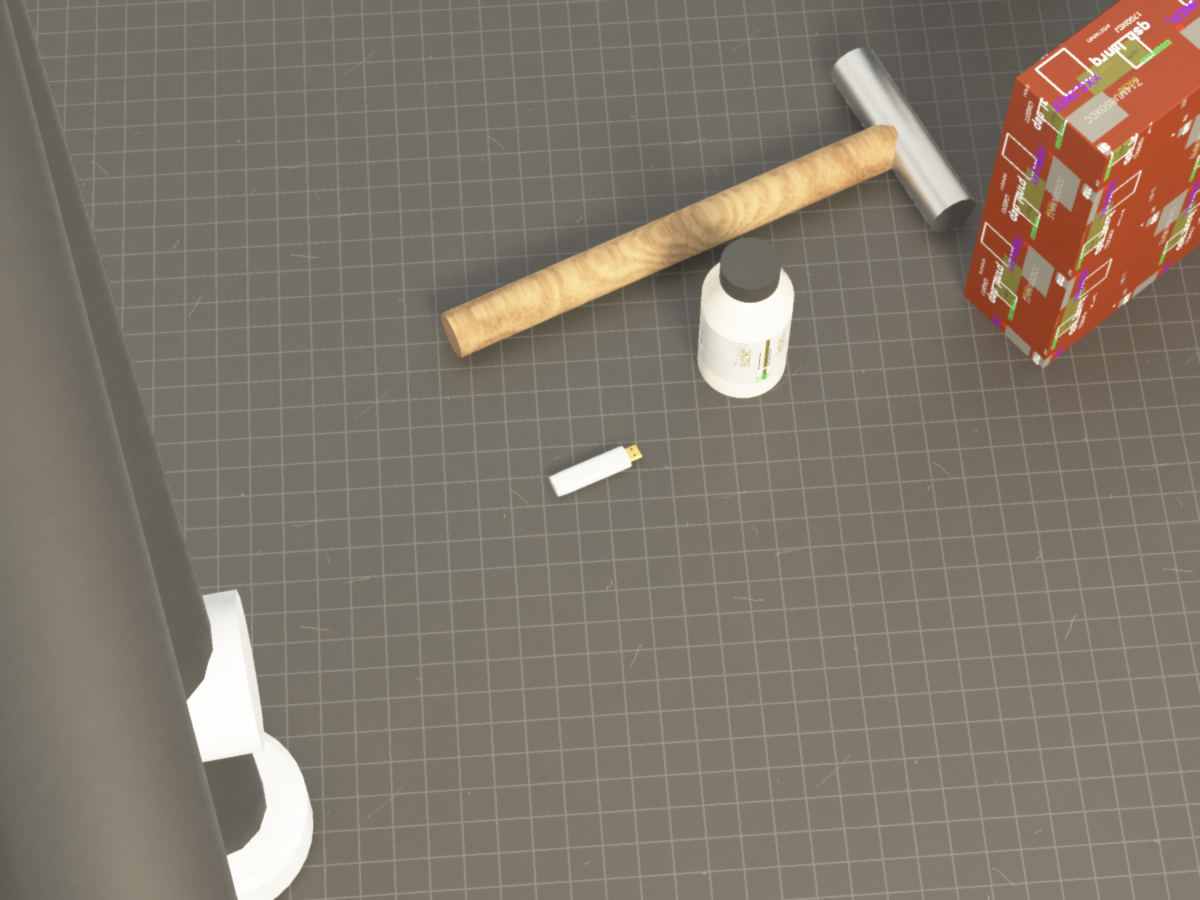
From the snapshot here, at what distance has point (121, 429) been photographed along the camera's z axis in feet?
2.920

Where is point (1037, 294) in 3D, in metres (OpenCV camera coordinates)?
(0.220, -0.078, 1.304)

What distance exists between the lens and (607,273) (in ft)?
4.434

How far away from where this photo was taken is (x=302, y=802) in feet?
3.963

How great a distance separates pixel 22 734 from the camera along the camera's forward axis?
54.7cm

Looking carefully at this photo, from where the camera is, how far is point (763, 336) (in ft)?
4.228

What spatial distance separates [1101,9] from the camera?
145.6cm

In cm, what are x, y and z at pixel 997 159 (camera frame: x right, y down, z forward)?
(19.2, -14.0, 125.5)

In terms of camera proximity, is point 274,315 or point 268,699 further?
point 274,315

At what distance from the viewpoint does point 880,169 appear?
1391 millimetres

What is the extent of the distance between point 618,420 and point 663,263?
9.0 cm

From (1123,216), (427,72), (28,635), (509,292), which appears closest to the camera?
(28,635)

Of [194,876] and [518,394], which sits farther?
[518,394]

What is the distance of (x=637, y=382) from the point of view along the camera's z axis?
1.347m

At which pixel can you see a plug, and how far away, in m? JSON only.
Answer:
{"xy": [594, 469], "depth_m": 1.316}

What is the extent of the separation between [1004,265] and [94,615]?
0.831 metres

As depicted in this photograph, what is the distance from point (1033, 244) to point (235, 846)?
0.482m

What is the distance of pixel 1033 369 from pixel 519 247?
279mm
